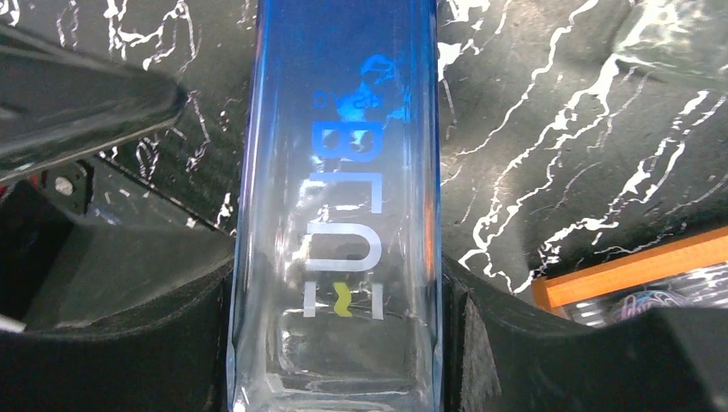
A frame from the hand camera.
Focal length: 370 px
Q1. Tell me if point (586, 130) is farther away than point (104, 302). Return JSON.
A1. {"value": true}

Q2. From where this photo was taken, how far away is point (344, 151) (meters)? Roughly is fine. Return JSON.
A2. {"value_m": 0.11}

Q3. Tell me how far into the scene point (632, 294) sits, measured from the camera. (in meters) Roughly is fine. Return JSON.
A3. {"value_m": 0.26}

